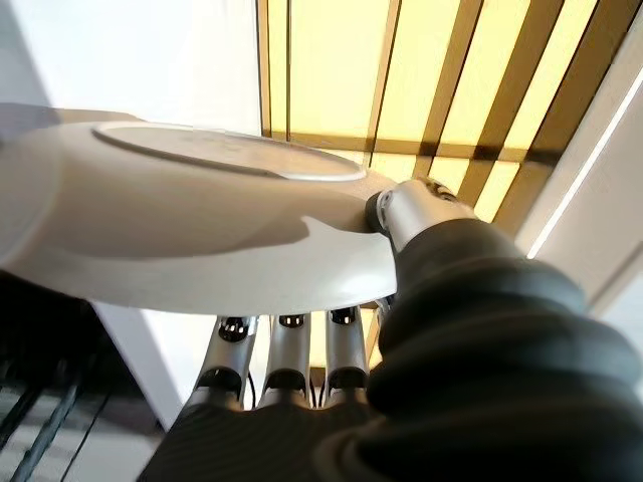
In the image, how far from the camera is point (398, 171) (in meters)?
0.824

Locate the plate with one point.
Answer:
(191, 216)

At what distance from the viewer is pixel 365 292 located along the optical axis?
0.110 m
